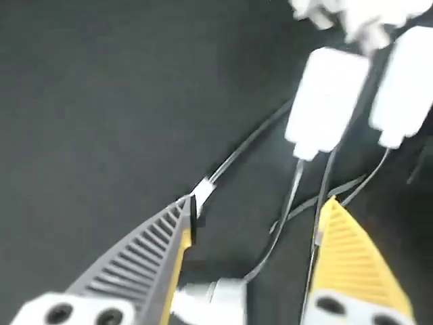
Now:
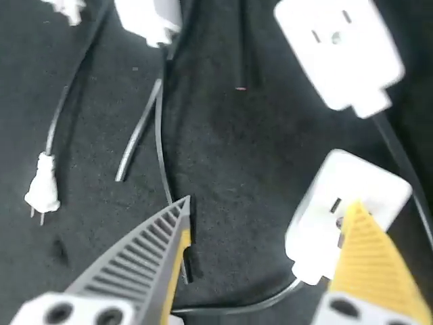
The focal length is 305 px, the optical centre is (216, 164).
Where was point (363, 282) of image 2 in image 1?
on the gripper
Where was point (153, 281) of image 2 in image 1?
on the gripper
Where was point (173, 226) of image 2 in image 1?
on the gripper
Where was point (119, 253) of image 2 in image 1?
on the gripper
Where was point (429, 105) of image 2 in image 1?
out of view
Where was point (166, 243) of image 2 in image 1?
on the gripper
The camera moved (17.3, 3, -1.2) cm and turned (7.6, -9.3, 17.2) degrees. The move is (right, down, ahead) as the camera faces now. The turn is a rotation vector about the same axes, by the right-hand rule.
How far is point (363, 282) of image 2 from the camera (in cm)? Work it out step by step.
In image 1: it moves with the camera, so can't triangulate
Depth ≈ 8.9 cm
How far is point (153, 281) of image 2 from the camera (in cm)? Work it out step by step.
In image 1: it moves with the camera, so can't triangulate
Depth ≈ 9.0 cm
